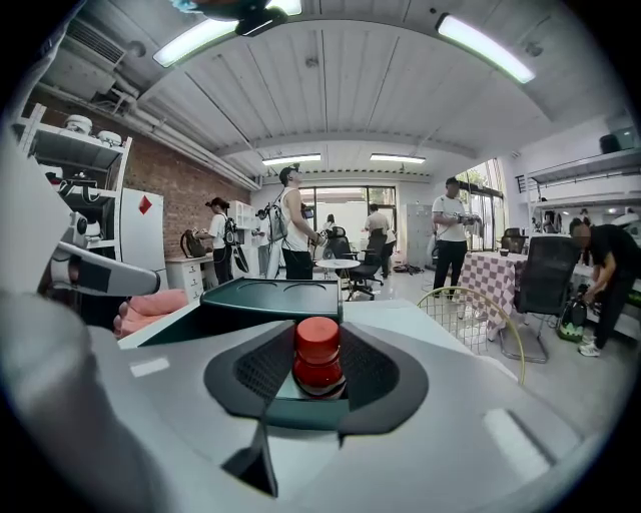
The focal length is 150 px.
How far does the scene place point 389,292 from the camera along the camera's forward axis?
246.9 cm

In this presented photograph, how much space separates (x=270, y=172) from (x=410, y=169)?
4.12m

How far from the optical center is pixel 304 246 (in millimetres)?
1395

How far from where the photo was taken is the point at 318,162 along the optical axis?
3669 millimetres

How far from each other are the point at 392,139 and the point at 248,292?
3317 mm

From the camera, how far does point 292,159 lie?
2760mm

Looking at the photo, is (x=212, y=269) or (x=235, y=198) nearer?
(x=212, y=269)

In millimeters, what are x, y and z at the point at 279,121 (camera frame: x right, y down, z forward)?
(-653, -2183, 2045)

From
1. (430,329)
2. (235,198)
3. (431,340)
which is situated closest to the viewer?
(431,340)

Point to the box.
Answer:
(270, 297)

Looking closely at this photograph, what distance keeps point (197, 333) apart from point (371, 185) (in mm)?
5035

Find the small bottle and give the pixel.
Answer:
(317, 355)

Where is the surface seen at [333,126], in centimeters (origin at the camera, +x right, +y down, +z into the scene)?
(25.0, -220.3, 222.5)

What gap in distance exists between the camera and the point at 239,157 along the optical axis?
306.6 centimetres

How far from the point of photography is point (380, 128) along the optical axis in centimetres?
218.1

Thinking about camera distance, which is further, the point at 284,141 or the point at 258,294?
the point at 284,141

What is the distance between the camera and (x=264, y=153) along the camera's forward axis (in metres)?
3.04

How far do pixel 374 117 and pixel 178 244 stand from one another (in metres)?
3.90

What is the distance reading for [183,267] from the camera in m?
1.66
